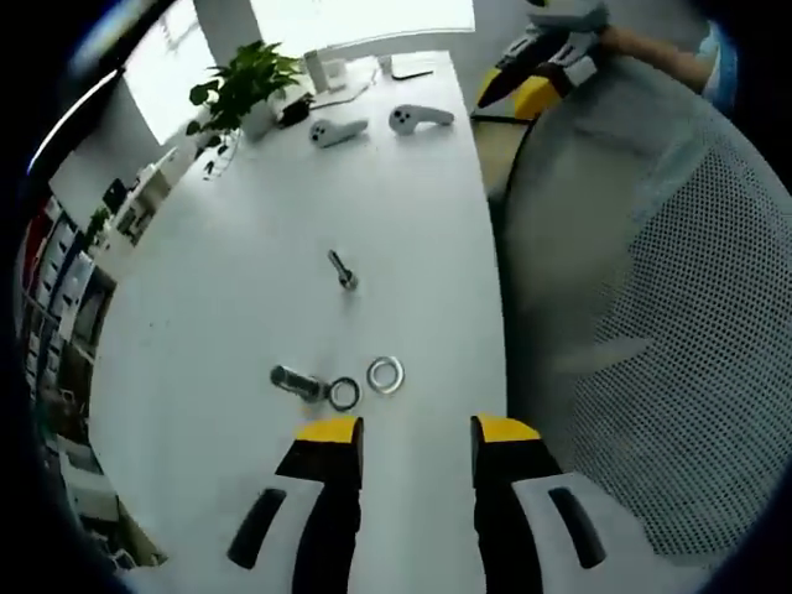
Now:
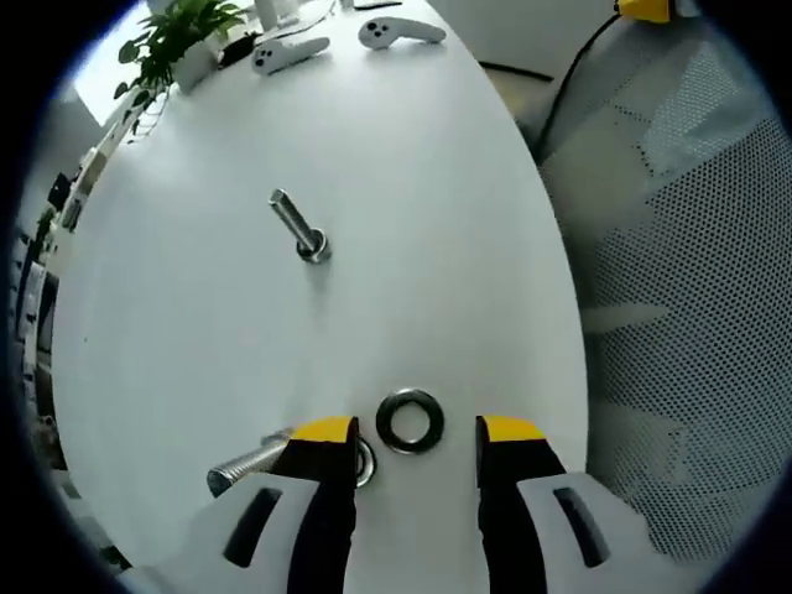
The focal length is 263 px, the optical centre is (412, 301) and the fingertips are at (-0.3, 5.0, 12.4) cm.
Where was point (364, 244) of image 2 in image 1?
[386, 283]
